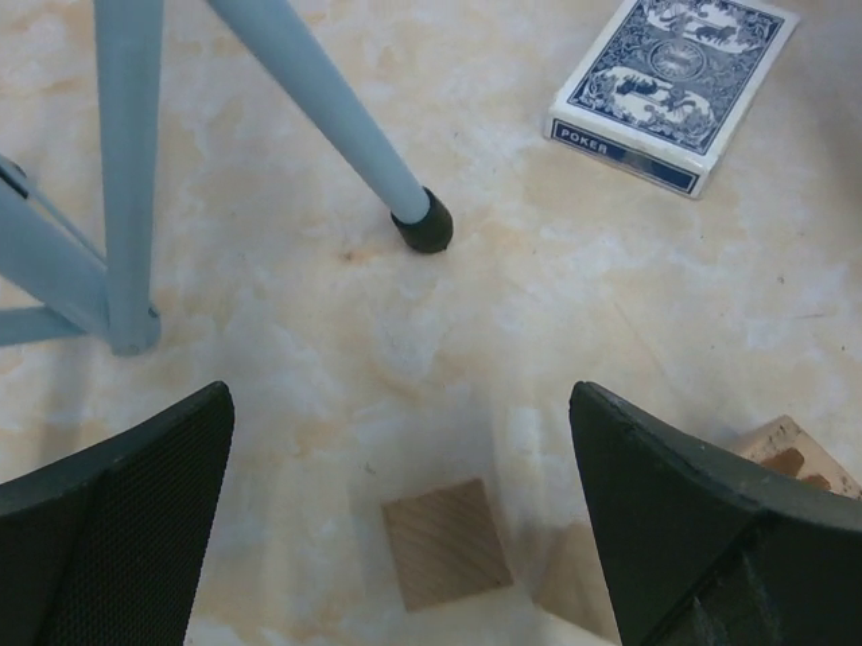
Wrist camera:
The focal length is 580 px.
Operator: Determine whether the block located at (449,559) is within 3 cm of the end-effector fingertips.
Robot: nope
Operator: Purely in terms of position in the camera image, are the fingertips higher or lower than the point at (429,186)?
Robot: lower
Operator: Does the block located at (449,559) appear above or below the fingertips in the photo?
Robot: below
